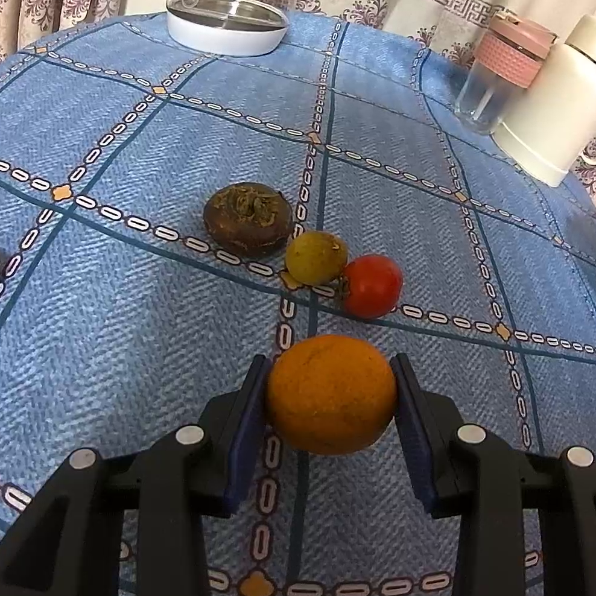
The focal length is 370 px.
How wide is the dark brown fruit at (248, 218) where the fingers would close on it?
~4.1 cm
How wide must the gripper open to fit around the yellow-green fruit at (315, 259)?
~2.6 cm
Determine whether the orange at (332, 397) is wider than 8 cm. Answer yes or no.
no
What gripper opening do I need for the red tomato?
~2.6 cm
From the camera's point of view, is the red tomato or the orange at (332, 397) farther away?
the red tomato
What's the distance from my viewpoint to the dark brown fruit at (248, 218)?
~16.1 cm
